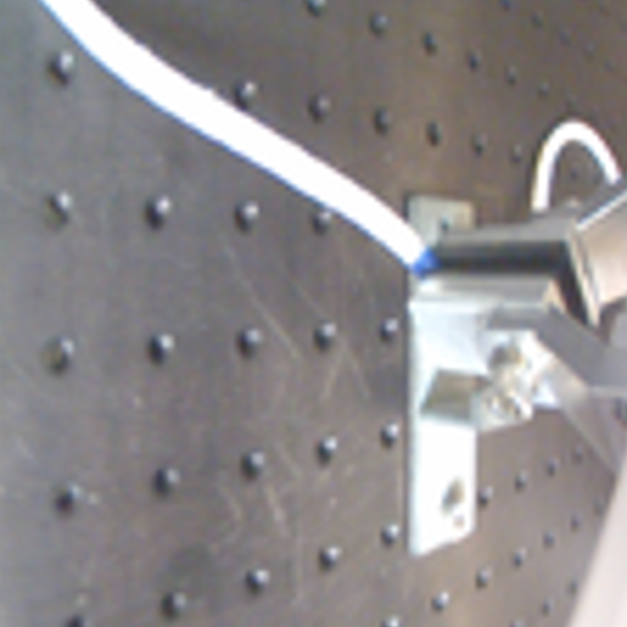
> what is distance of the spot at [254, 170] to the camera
About 0.154 metres.
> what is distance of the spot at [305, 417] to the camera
About 0.164 metres.
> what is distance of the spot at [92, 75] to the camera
About 0.127 metres.
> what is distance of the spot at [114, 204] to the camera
About 0.131 metres.
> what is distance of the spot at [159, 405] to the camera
About 0.138 metres.
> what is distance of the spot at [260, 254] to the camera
About 0.155 metres.
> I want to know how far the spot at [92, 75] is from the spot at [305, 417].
About 0.088 metres.
